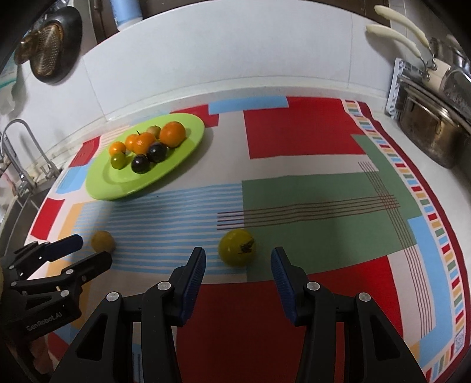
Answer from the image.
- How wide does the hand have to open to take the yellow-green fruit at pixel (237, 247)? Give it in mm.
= 27
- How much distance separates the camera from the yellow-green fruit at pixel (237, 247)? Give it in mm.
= 125
